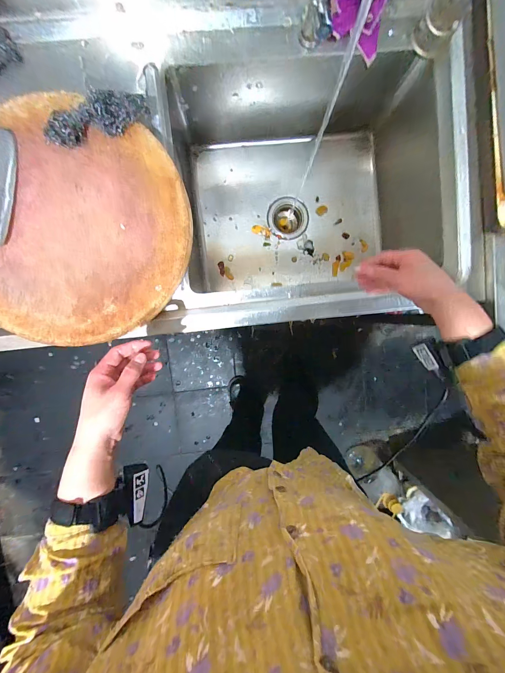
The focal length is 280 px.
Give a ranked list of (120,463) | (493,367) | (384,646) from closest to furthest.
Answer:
(384,646) < (493,367) < (120,463)

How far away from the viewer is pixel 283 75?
0.562 metres

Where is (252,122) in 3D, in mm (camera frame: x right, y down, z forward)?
(-1, -517, 676)

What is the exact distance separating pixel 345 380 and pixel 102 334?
45.21 inches

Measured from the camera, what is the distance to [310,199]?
0.767m

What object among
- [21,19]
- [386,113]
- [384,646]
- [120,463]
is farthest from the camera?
[120,463]

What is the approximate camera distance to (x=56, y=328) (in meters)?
0.488

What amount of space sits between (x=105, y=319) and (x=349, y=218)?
67.1cm

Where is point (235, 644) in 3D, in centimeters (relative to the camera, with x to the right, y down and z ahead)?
(-1.0, 18.2, 16.5)

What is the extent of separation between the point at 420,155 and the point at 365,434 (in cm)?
118.8

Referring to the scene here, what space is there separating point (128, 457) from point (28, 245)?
1.091m

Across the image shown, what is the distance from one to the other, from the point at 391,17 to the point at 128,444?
157.3cm

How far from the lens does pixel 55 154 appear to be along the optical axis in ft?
1.540

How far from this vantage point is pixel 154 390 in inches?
52.14

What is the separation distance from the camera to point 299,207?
2.520 feet

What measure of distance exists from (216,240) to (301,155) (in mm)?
309

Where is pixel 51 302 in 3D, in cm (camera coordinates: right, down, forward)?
(-35.2, -5.9, 49.0)

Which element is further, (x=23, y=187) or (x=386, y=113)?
(x=386, y=113)

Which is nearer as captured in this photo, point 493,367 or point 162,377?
point 493,367

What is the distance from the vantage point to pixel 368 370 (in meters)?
1.358

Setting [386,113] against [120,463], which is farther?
[120,463]

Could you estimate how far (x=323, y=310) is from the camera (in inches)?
21.07

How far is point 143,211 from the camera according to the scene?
1.591 feet
